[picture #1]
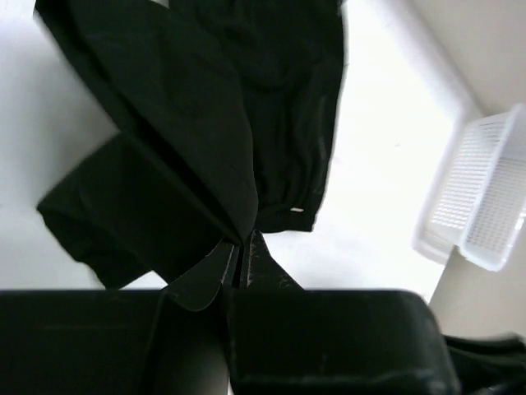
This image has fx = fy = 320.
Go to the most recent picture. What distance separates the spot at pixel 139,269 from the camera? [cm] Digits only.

41.1

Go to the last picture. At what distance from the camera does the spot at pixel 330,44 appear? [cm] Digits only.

49.7

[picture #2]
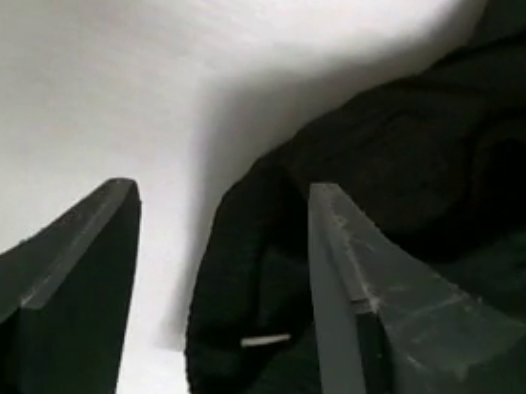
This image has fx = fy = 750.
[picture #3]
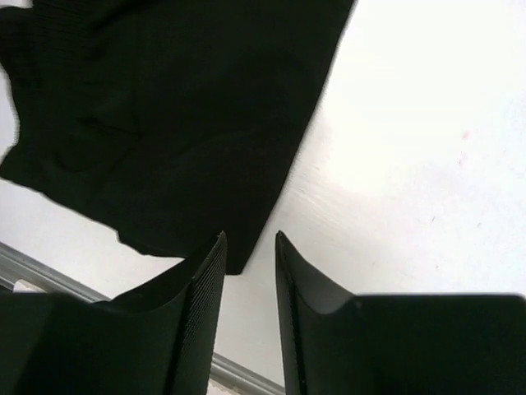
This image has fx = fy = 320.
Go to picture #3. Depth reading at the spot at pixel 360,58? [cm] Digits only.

25.8

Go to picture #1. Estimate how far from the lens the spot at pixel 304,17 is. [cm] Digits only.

46.6

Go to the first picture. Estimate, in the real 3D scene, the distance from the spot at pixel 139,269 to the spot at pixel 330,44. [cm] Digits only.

43.1

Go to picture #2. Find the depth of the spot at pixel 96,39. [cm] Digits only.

22.4

